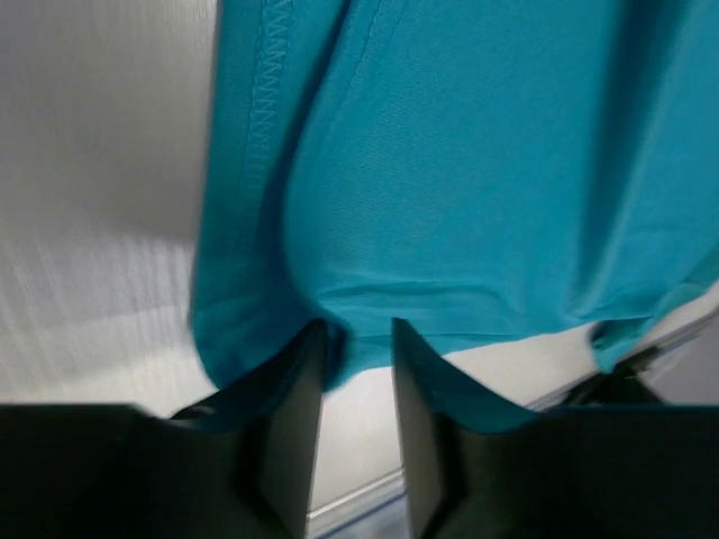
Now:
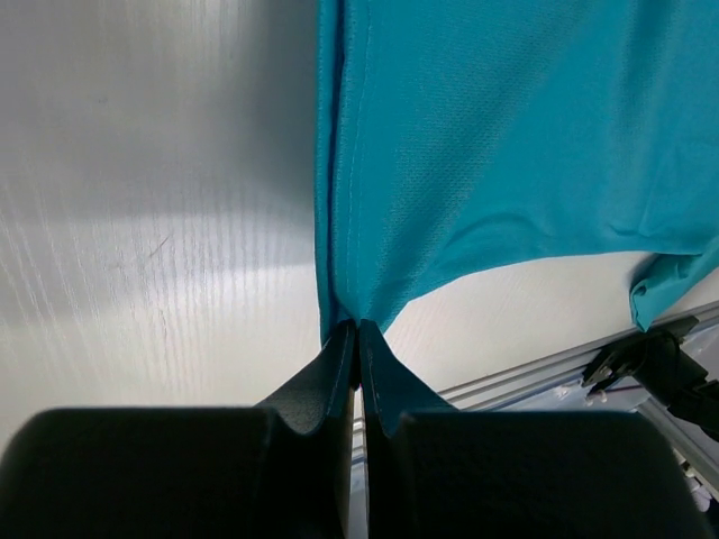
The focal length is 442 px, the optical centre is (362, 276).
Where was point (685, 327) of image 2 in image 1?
[648, 358]
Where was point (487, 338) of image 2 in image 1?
hidden
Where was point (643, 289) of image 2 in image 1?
[601, 346]
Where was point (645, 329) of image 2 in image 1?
[608, 369]
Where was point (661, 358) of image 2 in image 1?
[624, 395]
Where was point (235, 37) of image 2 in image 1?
[186, 301]
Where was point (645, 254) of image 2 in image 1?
[598, 322]
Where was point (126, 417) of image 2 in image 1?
on the gripper
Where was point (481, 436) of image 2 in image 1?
on the gripper
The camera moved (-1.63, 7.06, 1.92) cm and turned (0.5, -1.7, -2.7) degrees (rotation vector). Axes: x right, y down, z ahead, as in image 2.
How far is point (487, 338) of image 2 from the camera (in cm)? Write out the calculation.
Match in image 1: hidden, so can't triangulate
Depth ≈ 32.3 cm
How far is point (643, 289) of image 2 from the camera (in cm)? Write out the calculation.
Match in image 1: (601, 346)
Lens distortion: small
Corrected for the turn = (601, 346) rotated by (-0.5, 1.7, 2.7) degrees = (615, 363)
Parallax in y = 363 - 289 = 74 px
Pixels from centre = 363 - 276 = 87 px
Depth = (focal length · move down - pixels from centre · move ahead) / parallax = (442 · 7.06 - 87 · 1.92) / 74 = (3120.52 - 167.04) / 74 = 2953.48 / 74 = 39.9 cm
